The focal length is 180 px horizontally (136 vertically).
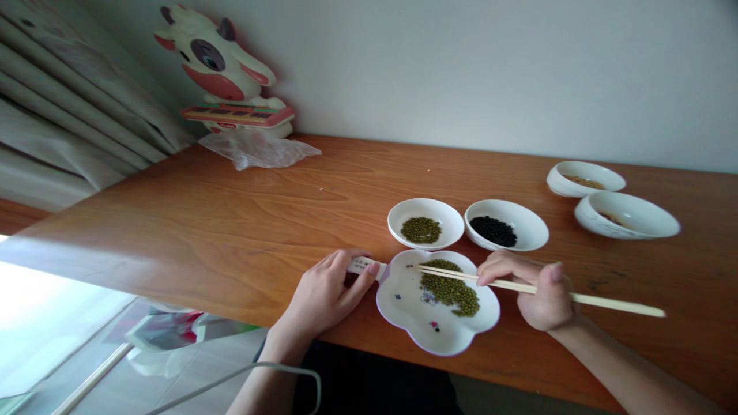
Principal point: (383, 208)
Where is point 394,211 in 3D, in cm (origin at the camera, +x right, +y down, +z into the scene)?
(1.9, 0.7, 30.0)

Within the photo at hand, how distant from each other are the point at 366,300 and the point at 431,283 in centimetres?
9.6

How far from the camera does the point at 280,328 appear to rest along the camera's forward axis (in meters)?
0.199

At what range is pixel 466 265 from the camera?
259 mm

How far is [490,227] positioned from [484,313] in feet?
0.557

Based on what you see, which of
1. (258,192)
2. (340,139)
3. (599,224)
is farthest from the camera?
(340,139)

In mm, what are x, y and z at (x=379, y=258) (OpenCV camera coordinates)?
(-5, 109, 294)

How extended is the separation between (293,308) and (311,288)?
36mm

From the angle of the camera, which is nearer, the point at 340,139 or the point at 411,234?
the point at 411,234

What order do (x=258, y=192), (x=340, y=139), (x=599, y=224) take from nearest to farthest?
(x=599, y=224) < (x=258, y=192) < (x=340, y=139)

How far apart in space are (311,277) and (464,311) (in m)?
0.206

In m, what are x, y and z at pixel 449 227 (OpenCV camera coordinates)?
(0.111, 0.043, 0.299)

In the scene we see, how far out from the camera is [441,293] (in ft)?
0.817

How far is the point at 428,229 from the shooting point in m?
0.318

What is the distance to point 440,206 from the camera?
0.303 metres

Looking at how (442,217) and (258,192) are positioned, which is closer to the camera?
(442,217)

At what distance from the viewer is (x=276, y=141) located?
0.454 m

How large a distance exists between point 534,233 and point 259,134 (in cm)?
65.8

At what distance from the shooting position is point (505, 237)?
302 mm

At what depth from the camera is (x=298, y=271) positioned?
27.7 cm

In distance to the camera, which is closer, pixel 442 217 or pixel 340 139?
pixel 442 217

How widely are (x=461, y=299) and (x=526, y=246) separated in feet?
0.466

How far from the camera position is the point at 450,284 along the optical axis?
255mm
